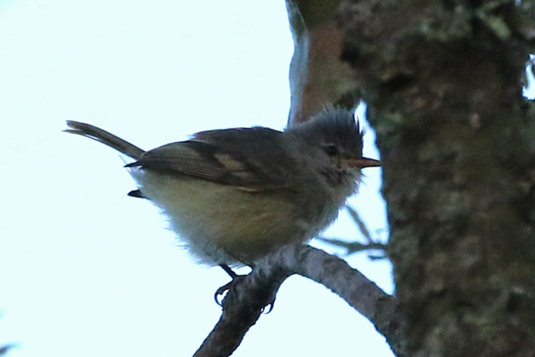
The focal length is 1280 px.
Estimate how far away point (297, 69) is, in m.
0.371
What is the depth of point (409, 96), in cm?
22.4
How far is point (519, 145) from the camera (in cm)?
22.2
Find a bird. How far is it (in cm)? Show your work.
Position in the image: (248, 184)
Edges: (130, 193), (378, 165)
Apparent size = sqrt((378 - 130)^2 + (193 - 165)^2) = 250 px
Actual size ≈ 8.1 cm
Distance from the camera = focal length * actual size / apparent size = 1280 * 8.1 / 250 = 41.5 cm
